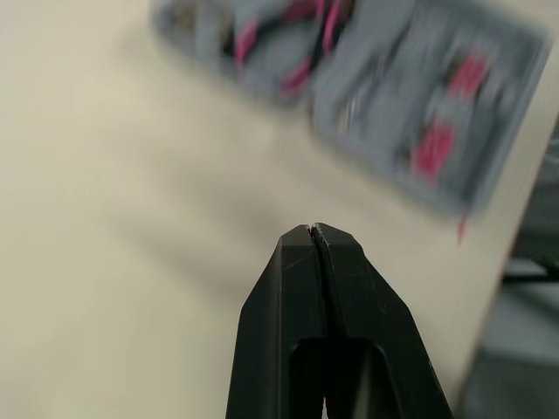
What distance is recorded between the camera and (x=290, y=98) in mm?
226

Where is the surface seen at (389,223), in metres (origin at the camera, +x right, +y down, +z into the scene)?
(0.066, 0.009, 0.209)

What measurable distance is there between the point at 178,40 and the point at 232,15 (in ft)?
0.15

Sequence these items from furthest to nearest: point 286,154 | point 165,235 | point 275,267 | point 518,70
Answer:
point 518,70, point 286,154, point 165,235, point 275,267

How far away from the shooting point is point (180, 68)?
0.23m

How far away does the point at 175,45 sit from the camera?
231 millimetres

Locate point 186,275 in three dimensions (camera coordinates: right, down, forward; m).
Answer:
(-0.049, 0.035, 0.179)

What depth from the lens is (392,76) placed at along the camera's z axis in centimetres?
24.7

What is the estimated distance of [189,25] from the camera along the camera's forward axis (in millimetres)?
238

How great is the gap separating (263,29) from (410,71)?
0.362 ft

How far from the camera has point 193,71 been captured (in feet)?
0.75

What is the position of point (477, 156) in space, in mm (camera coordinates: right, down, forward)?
(133, -34, 231)

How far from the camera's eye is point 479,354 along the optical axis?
190 millimetres

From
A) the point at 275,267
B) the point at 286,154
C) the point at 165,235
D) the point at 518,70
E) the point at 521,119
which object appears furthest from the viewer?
the point at 518,70

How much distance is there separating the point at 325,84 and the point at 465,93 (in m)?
0.11

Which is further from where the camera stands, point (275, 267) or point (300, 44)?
point (300, 44)

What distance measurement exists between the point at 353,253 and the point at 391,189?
14.8 cm

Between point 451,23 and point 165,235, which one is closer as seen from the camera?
point 165,235

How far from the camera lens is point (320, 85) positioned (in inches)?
9.09

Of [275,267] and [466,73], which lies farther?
[466,73]

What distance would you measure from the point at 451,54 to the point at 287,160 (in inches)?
6.40

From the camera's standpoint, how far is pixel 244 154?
0.21 m

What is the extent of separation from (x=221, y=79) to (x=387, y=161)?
0.393 ft
